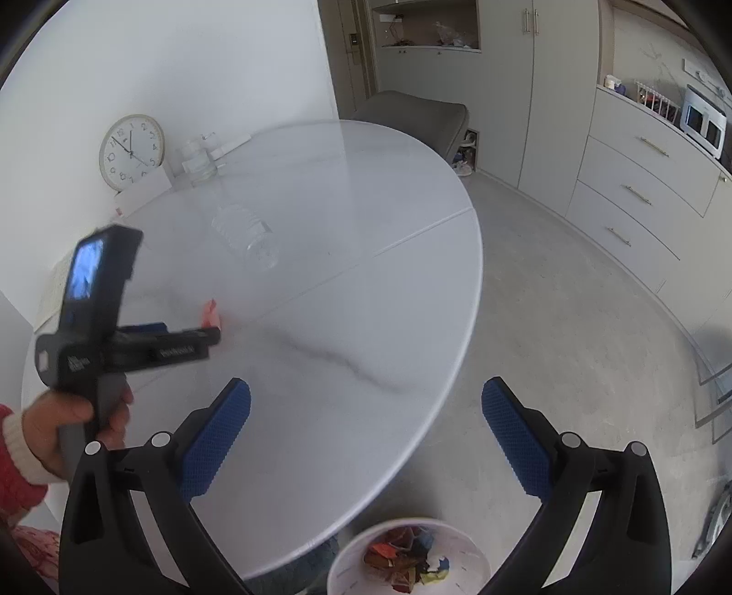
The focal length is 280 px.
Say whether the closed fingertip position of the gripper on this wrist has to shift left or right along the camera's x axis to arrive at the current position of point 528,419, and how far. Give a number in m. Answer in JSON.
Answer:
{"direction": "right", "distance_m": 0.051}

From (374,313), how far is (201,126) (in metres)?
0.875

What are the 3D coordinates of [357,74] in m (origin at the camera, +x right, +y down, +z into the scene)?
(-0.077, -2.257, 2.132)

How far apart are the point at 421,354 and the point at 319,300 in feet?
0.407

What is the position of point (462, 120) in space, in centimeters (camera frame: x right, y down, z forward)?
(20.6, -38.2, 48.0)

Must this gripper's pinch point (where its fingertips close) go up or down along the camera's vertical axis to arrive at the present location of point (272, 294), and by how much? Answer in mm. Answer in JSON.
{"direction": "up", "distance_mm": 45}

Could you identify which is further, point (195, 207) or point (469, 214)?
point (195, 207)

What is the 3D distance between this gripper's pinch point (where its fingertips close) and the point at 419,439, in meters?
0.116

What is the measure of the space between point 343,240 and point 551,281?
4.107 ft

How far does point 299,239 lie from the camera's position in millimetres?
378

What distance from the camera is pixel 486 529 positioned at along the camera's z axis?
61.5 cm

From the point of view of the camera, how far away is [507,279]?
1221 millimetres

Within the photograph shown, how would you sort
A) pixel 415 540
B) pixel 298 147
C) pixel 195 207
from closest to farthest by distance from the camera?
pixel 415 540 < pixel 195 207 < pixel 298 147

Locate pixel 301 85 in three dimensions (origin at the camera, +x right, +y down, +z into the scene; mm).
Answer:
(-223, -758, 760)

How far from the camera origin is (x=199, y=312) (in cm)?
31.9

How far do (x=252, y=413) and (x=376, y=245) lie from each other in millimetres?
241

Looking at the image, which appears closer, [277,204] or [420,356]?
[420,356]

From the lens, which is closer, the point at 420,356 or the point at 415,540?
the point at 420,356

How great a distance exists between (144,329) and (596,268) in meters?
1.821

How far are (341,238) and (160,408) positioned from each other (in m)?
0.311

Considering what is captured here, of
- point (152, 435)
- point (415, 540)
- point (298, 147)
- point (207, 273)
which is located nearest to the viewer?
point (152, 435)

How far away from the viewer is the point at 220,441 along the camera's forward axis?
0.259ft

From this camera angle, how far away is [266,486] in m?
0.191

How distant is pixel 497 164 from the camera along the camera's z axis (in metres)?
1.662

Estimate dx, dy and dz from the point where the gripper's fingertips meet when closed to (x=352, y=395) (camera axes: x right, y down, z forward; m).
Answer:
(-0.011, 0.044, 0.107)

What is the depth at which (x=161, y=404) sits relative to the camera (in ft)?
0.800

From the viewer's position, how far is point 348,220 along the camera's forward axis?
1.278 ft
